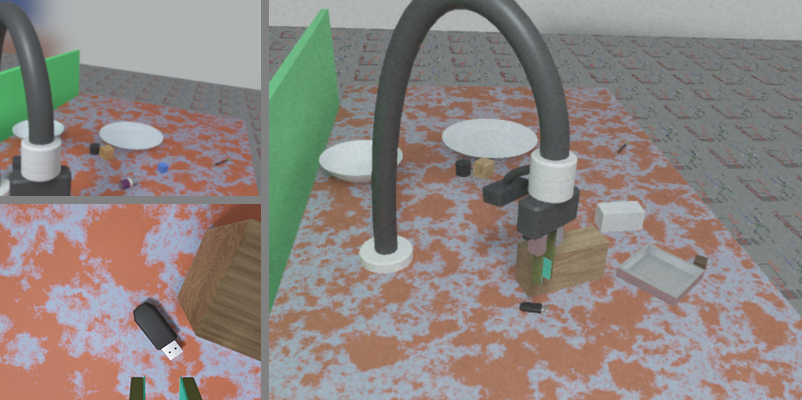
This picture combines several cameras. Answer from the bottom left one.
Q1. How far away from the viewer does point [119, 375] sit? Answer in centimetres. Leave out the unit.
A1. 20.0

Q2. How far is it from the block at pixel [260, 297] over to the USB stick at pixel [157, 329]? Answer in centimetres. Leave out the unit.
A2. 9.0

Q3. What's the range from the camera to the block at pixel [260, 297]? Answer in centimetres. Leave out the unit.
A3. 9.9

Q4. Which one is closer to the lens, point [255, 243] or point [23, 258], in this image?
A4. point [255, 243]

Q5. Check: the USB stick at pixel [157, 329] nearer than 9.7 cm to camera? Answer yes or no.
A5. no

